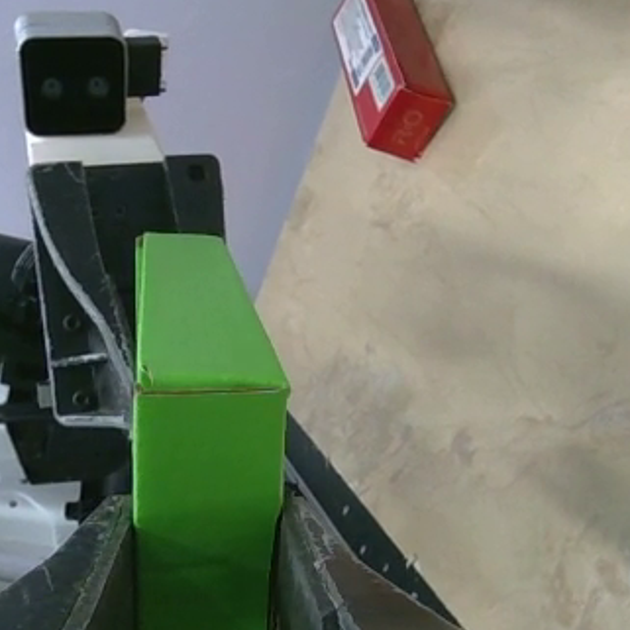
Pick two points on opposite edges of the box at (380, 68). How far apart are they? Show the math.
Real size ≈ 6.2 cm
Edge pixels: (346, 83), (432, 48)
Apparent size = √((432 − 346)² + (83 − 48)²) = 93 px
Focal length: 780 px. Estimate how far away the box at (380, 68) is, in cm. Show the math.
Distance from the camera = focal length × real size ÷ apparent size = 780 × 6.2 ÷ 93 = 52.0 cm
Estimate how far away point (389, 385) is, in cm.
48.6
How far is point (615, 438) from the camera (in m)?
0.309
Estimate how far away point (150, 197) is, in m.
0.309
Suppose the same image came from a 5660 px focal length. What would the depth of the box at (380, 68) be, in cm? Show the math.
Distance from the camera = focal length × real size ÷ apparent size = 5660 × 6.2 ÷ 93 = 377.3 cm
